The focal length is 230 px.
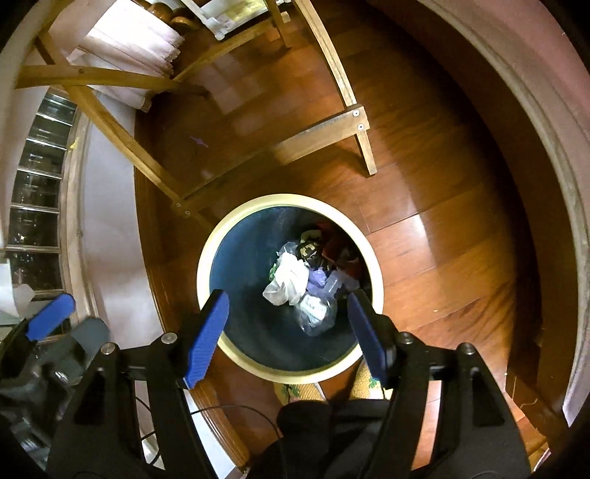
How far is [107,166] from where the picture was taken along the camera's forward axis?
0.568 m

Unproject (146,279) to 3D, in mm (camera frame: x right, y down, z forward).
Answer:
(-457, 145, 603)

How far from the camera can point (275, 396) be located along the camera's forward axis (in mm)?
562

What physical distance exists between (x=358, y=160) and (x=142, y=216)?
2.337 ft

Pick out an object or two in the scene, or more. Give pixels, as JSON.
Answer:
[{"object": "clear plastic bottle", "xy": [316, 311]}, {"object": "crumpled white paper", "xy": [290, 279]}, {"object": "round bin", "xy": [210, 258]}]

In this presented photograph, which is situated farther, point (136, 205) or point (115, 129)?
point (136, 205)

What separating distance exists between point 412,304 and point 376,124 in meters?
0.462

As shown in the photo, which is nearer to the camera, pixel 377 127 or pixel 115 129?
pixel 115 129

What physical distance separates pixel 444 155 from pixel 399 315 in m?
0.416

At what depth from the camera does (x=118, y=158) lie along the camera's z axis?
2.061ft

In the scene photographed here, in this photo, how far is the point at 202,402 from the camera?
23.40 inches

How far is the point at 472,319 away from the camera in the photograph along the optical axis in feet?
1.336

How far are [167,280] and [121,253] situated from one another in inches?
7.54

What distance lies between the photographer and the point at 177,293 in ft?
2.248

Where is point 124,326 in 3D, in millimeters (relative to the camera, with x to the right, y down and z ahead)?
(-451, 253, 454)

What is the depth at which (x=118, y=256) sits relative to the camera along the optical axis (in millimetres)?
531

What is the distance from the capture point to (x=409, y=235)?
48.1 centimetres

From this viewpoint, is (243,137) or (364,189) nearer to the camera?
(364,189)
